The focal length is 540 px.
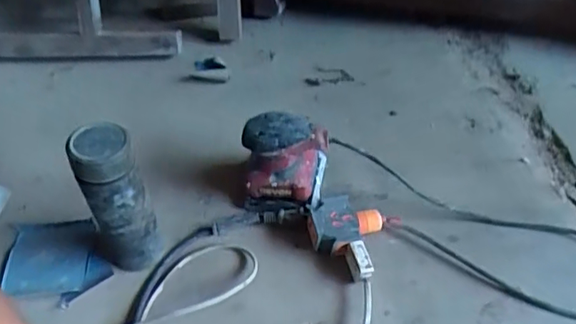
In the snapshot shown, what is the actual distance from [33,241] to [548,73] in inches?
33.50

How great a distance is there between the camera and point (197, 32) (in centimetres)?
115.8

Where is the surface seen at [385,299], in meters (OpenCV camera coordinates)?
(0.119, 0.168, 0.658)

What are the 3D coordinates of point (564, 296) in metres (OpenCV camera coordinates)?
(0.334, 0.163, 0.650)

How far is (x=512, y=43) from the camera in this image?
0.925 meters

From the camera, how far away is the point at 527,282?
2.180ft

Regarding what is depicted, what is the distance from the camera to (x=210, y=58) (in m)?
1.051

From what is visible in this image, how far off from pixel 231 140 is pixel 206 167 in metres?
0.097

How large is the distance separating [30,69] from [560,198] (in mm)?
915

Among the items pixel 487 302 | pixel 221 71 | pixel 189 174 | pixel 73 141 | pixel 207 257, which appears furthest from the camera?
pixel 221 71

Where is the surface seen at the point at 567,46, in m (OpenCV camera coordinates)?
(0.488, -0.203, 0.941)

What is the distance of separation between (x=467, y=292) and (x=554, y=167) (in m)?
0.259

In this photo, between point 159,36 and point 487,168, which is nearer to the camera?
point 487,168

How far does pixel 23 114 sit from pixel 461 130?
2.425 ft

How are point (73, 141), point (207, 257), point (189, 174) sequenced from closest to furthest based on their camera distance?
point (73, 141), point (207, 257), point (189, 174)

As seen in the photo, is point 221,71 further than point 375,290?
Yes

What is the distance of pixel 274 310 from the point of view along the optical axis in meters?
0.676

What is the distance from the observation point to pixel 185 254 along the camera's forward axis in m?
0.730

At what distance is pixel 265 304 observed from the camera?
2.254 feet

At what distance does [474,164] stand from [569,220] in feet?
0.472

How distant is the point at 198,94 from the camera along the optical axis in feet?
2.936

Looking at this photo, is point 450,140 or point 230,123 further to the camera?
point 230,123

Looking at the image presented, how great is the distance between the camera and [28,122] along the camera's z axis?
3.055ft
